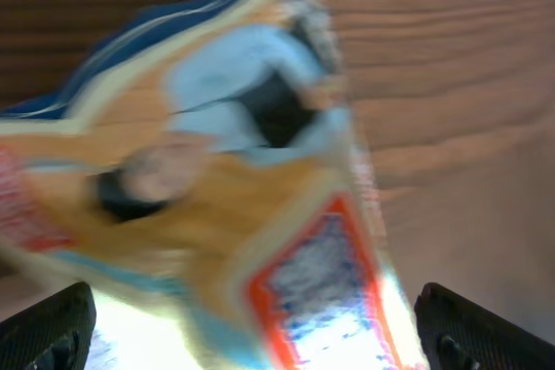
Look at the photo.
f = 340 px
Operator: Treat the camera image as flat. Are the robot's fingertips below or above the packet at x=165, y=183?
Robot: Below.
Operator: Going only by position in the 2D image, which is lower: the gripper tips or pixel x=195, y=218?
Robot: The gripper tips.
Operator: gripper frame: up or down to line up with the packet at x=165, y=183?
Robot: Up.
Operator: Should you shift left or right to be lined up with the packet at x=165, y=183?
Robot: left
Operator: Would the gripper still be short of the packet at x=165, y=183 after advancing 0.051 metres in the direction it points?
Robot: Nope.
